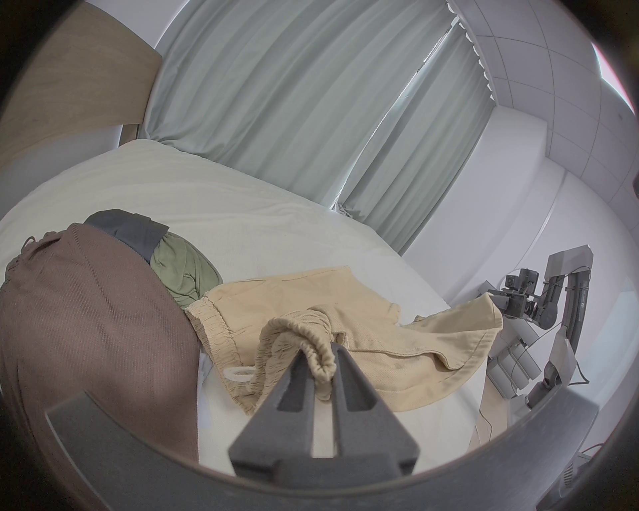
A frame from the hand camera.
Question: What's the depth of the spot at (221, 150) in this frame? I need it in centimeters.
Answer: 83.2 cm.

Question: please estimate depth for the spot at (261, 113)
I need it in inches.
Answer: The camera is 32.0 in from the spot at (261, 113).

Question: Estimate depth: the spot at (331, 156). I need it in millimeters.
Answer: It's 1135 mm away.

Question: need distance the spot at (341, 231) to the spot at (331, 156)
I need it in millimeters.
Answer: Roughly 612 mm in a straight line.

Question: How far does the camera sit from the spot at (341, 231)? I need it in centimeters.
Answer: Estimated at 95.2 cm.

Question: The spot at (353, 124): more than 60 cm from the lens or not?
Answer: Yes

